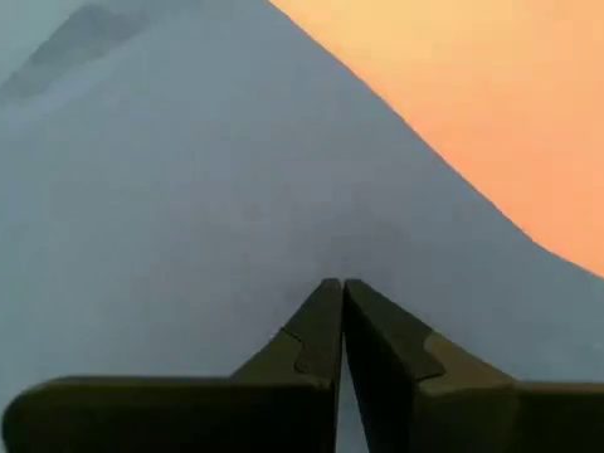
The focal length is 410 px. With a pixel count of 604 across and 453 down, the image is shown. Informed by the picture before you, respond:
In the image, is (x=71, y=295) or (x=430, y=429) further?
(x=71, y=295)

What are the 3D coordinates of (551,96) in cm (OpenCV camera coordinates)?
(6.9, -3.6, 11.4)

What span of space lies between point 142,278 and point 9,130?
0.198ft

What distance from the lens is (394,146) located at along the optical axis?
112 millimetres

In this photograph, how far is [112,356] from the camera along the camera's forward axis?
10.6 centimetres

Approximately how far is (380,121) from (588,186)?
2.28 inches

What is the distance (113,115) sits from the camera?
0.380 feet

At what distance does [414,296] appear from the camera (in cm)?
10.6

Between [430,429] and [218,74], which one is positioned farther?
[218,74]

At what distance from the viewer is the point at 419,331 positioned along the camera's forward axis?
7.4 cm

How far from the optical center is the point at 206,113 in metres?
0.115

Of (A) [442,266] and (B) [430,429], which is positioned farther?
(A) [442,266]

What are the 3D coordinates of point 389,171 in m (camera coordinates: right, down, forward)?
(0.024, -0.015, 0.111)

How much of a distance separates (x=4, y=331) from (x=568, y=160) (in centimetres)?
15.9

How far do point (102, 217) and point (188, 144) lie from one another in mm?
31

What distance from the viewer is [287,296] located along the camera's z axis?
4.21 inches

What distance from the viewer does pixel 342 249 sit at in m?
0.108

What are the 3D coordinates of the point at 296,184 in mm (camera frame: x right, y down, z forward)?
(-2, -11, 111)

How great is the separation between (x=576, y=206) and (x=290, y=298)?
80mm

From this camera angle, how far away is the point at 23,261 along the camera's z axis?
0.110 meters

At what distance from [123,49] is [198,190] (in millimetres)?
50
